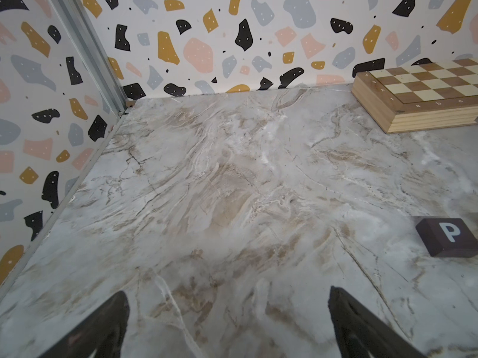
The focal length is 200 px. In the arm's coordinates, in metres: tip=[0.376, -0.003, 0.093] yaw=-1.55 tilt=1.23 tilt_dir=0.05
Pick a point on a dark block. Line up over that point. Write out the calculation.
Dark block: pixel (447, 237)
Where the gripper would land: (240, 334)
Error right in the picture ≈ 0.178 m
Error up in the picture ≈ 0.057 m
Picture right, in the arm's axes = (cos(yaw), sin(yaw)) = (cos(-1.55), sin(-1.55)) = (0.021, -1.000)
Picture up, in the arm's axes = (-sin(yaw), cos(yaw)) = (1.000, 0.021)
Move = error right * picture right + error up * picture up = 0.178 * (0.021, -1.000) + 0.057 * (1.000, 0.021) = (0.061, -0.177) m
Goal = tip + move = (0.376, -0.003) + (0.061, -0.177) = (0.437, -0.180) m
Length of the move = sqrt(0.061^2 + (-0.177)^2) = 0.187 m
Lined up before moving (within 0.02 m)? 0.187 >= 0.02, so no
